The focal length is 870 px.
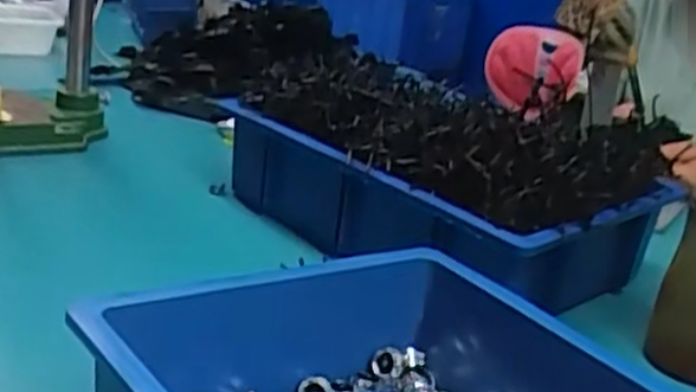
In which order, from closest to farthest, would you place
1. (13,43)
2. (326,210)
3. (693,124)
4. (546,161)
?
(546,161), (326,210), (693,124), (13,43)

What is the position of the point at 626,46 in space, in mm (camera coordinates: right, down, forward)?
(422, -226, 1331)

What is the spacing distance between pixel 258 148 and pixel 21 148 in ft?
1.123

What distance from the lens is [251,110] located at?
1.143m

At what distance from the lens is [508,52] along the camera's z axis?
2.796m

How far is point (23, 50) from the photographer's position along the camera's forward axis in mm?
2107

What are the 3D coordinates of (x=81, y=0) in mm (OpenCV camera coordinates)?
(-490, -358, 1578)

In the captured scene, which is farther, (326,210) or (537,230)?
(326,210)

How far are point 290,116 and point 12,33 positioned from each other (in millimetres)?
1251

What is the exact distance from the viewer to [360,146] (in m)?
0.944

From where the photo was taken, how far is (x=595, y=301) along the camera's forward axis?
1030 millimetres

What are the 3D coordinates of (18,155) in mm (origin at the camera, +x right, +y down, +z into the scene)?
(-459, -56, 1191)

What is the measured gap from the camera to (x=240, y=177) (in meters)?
1.132

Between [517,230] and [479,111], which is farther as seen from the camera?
[479,111]

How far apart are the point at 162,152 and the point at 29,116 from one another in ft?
0.680

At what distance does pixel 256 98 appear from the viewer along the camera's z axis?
117.0 cm

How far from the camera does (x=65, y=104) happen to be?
4.274ft

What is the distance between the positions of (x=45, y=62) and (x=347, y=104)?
123.4 cm

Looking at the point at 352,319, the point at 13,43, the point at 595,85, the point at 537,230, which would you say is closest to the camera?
the point at 352,319

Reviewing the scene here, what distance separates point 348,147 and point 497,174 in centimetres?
16.6

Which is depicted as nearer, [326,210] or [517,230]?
[517,230]

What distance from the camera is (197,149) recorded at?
1.339 metres

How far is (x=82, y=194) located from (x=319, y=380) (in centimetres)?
68.1
